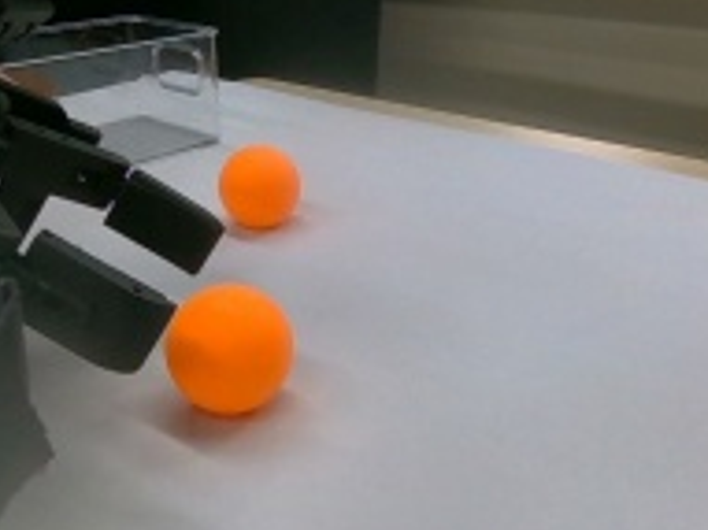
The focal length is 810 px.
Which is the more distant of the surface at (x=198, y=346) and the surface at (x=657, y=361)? the surface at (x=657, y=361)
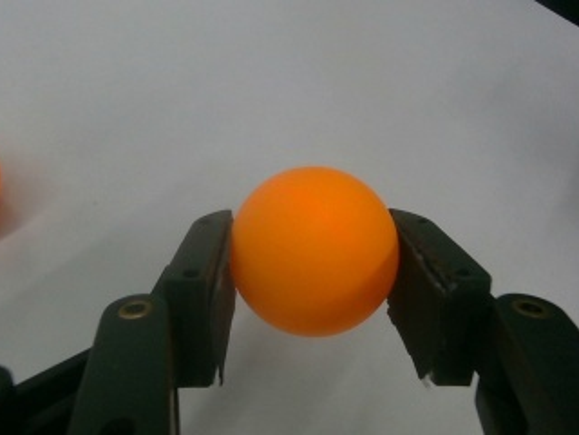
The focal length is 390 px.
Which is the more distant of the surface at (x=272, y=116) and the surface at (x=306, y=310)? the surface at (x=272, y=116)
